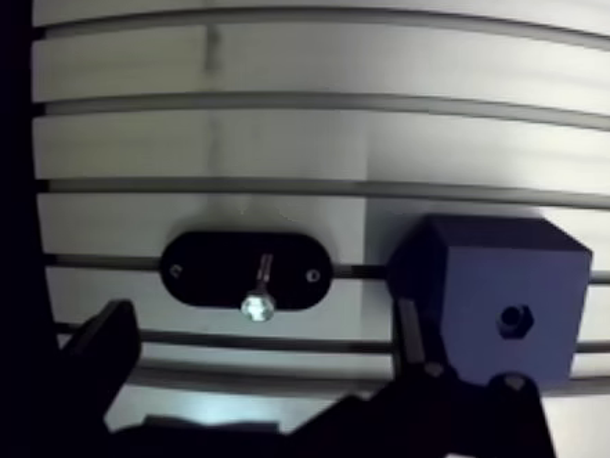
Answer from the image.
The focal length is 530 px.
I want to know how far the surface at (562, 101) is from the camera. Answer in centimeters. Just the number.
27.8
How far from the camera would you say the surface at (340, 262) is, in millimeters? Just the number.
314
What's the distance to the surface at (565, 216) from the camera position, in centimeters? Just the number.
29.5
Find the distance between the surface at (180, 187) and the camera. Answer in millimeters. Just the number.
317
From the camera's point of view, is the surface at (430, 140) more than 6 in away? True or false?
True.
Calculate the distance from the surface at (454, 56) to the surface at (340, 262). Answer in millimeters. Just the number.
137
